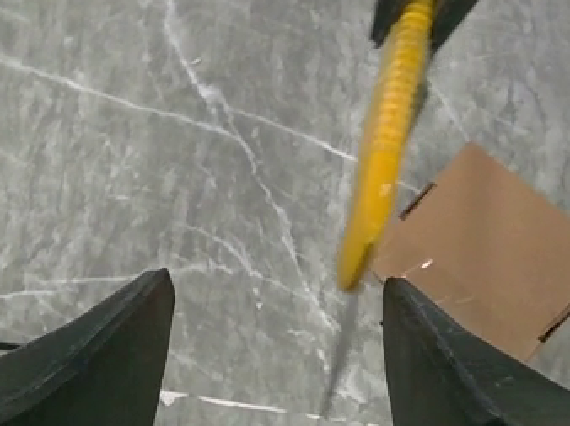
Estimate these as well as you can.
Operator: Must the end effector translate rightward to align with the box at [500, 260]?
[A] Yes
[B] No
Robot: A
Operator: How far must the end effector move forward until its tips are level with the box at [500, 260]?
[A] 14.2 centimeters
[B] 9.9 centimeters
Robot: A
